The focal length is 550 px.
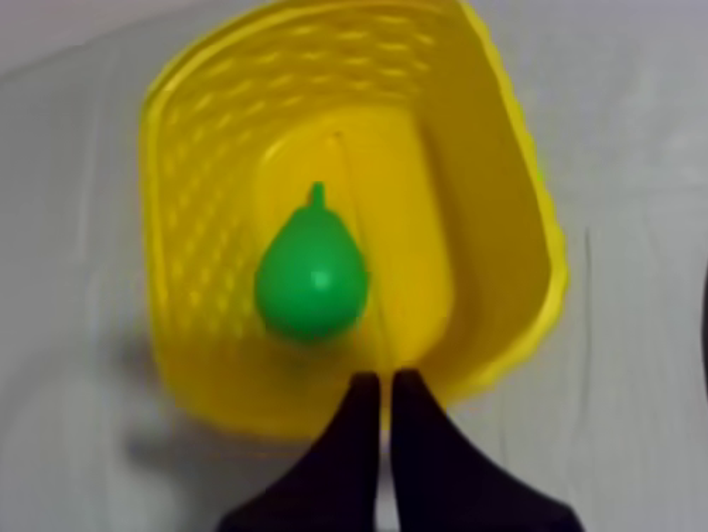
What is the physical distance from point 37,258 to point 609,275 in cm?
44.5

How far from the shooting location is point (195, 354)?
0.856 ft

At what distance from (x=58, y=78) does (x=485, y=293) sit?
44.8 centimetres

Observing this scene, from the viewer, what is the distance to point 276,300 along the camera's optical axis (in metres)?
0.31

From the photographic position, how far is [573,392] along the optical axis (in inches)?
12.37

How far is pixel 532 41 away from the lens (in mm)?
385

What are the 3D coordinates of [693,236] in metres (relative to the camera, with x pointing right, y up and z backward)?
(0.233, 0.021, -0.324)

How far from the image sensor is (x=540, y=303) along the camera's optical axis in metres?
0.22

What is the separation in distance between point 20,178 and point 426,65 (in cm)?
37.7

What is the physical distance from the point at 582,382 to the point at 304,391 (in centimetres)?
17.1

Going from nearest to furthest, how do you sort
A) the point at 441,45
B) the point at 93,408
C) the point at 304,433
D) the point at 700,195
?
the point at 304,433, the point at 441,45, the point at 700,195, the point at 93,408

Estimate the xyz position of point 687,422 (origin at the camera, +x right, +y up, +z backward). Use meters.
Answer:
(0.213, -0.100, -0.293)

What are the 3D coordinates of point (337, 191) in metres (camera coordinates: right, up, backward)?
(-0.012, 0.050, -0.369)

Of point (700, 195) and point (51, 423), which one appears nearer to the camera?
point (700, 195)

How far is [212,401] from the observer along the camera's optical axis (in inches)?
9.29

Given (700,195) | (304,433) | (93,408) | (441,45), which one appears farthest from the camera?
(93,408)

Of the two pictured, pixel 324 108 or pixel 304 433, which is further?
pixel 324 108

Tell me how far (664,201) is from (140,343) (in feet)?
1.26

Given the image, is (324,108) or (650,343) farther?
(324,108)

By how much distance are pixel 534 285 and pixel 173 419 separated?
0.837 feet

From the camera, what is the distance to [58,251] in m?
0.41

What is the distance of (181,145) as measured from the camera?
30.6cm

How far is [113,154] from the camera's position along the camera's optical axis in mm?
423
